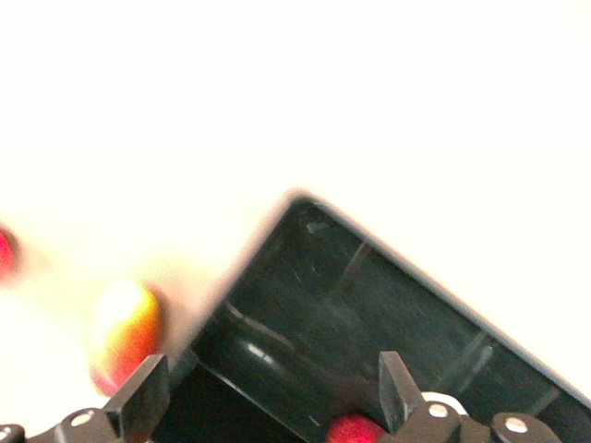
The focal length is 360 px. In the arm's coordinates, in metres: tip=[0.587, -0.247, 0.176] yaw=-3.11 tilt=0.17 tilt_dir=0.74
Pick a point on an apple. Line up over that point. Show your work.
Apple: pixel (355, 430)
Spot straight below the gripper: (312, 252)
Gap right in the picture ≈ 0.043 m
Gap up in the picture ≈ -0.176 m
Picture right, in the arm's axes = (cos(yaw), sin(yaw)) = (cos(-3.11), sin(-3.11)) = (-1.000, -0.032)
Picture up, in the arm's axes = (-sin(yaw), cos(yaw)) = (0.032, -1.000)
Move = gap right × picture right + gap up × picture up = 0.043 × (-1.000, -0.032) + (-0.176) × (0.032, -1.000) = (-0.049, 0.175) m
New position = tip + move = (0.587, -0.247) + (-0.049, 0.175) = (0.538, -0.072) m
Distance to move = √((-0.049)² + 0.175²) = 0.182 m
Lined up before the move (within 0.02 m)? 0.182 ≥ 0.02, so no
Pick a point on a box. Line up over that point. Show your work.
Box: pixel (369, 278)
Spot straight below the gripper: (312, 252)
Gap right in the picture ≈ 0.055 m
Gap up in the picture ≈ -0.025 m
Picture right, in the arm's axes = (cos(yaw), sin(yaw)) = (cos(-3.11), sin(-3.11)) = (-1.000, -0.032)
Picture up, in the arm's axes = (-sin(yaw), cos(yaw)) = (0.032, -1.000)
Move = gap right × picture right + gap up × picture up = 0.055 × (-1.000, -0.032) + (-0.025) × (0.032, -1.000) = (-0.056, 0.023) m
New position = tip + move = (0.587, -0.247) + (-0.056, 0.023) = (0.531, -0.224) m
Distance to move = √((-0.056)² + 0.023²) = 0.061 m
Lined up before the move (within 0.02 m)? 0.061 ≥ 0.02, so no
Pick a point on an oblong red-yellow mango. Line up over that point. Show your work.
Oblong red-yellow mango: pixel (126, 331)
Spot straight below the gripper: (312, 252)
Gap right in the picture ≈ -0.171 m
Gap up in the picture ≈ -0.067 m
Picture right, in the arm's axes = (cos(yaw), sin(yaw)) = (cos(-3.11), sin(-3.11)) = (-1.000, -0.032)
Picture up, in the arm's axes = (-sin(yaw), cos(yaw)) = (0.032, -1.000)
Move = gap right × picture right + gap up × picture up = -0.171 × (-1.000, -0.032) + (-0.067) × (0.032, -1.000) = (0.169, 0.072) m
New position = tip + move = (0.587, -0.247) + (0.169, 0.072) = (0.756, -0.175) m
Distance to move = √(0.169² + 0.072²) = 0.184 m
Lined up before the move (within 0.02 m)? 0.184 ≥ 0.02, so no
